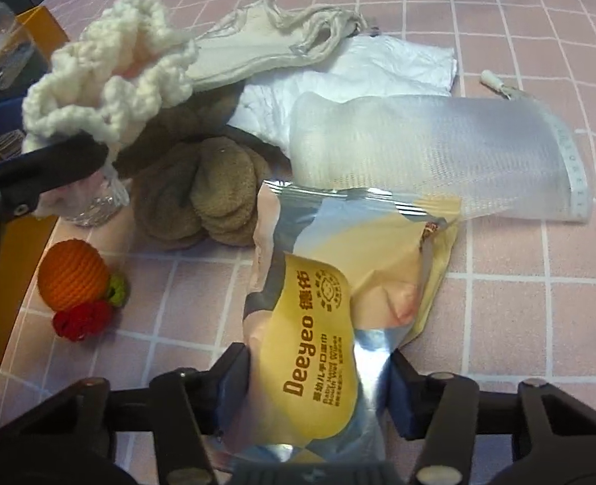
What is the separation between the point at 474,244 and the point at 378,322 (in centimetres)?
9.2

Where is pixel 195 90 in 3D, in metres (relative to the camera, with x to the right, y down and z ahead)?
(-0.054, -0.079, 0.209)

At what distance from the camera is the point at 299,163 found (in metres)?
0.214

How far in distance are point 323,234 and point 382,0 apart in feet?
0.849

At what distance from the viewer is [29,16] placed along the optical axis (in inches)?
8.91

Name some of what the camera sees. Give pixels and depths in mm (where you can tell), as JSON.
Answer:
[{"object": "mesh bag", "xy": [436, 154]}, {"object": "wipes packet", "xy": [322, 303], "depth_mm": 126}, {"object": "orange crochet toy", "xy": [74, 274], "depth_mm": 202}, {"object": "brown cloths", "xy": [203, 188], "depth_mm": 200}]

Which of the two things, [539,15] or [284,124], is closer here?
[284,124]

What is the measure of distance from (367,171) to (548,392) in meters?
0.146

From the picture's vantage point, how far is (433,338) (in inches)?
7.04

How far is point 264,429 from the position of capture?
0.113m

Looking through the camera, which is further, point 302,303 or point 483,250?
point 483,250

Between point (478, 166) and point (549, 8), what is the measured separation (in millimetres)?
198

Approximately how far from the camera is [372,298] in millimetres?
130

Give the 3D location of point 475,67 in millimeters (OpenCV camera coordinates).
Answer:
(115, -116, 247)

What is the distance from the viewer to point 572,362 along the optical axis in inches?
6.08

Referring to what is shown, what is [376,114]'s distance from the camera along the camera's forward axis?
0.216 m

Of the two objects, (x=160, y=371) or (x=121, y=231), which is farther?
(x=121, y=231)

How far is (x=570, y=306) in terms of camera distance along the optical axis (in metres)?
0.166
